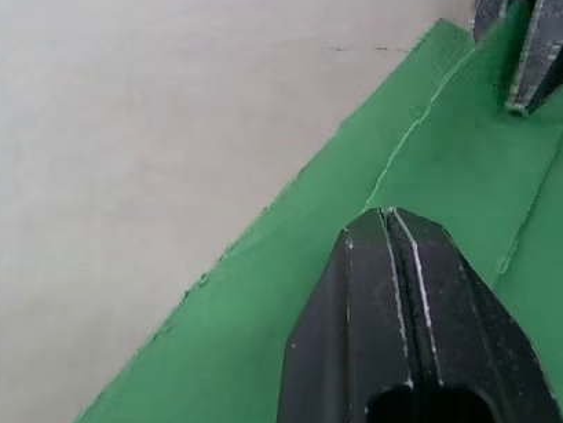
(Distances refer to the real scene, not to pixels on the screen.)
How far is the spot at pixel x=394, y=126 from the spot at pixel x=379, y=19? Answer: 4.9 centimeters
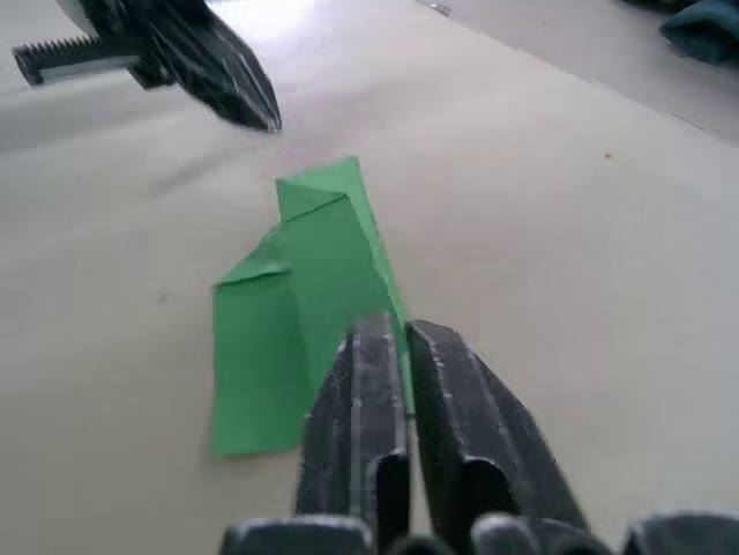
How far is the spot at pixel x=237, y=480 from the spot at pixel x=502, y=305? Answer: 11.3 centimeters
